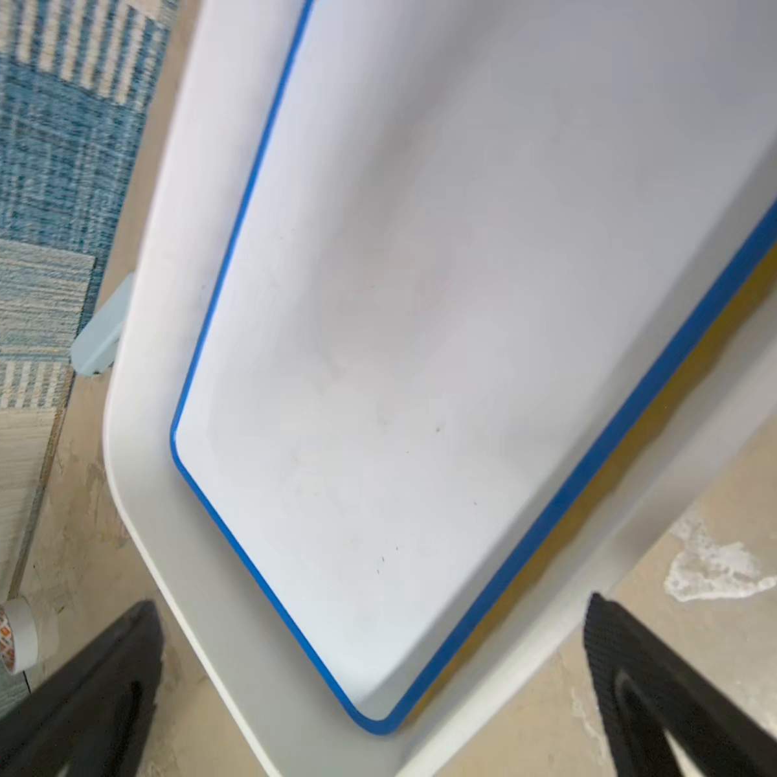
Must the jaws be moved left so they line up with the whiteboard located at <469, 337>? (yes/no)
No.

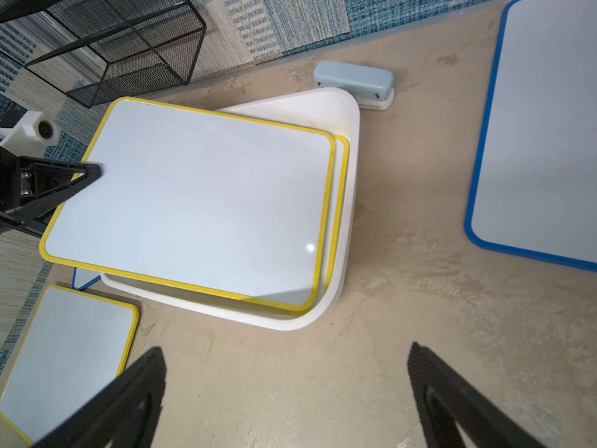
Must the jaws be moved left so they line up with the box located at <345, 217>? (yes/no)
No.

